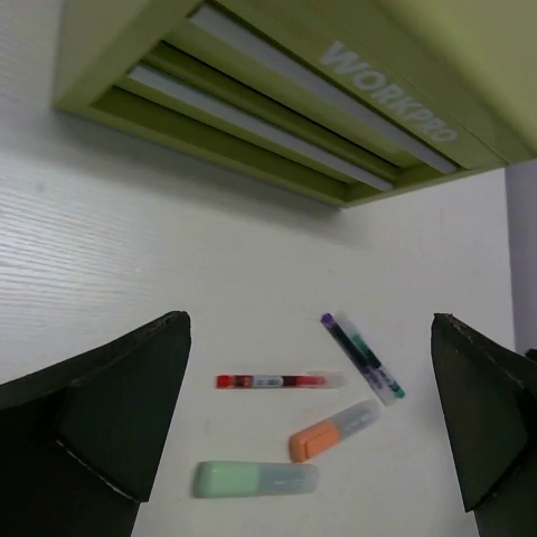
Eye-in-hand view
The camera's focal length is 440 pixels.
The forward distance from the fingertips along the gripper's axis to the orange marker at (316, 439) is 5 centimeters.
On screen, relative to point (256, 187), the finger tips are lower.
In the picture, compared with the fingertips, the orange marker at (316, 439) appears lower.
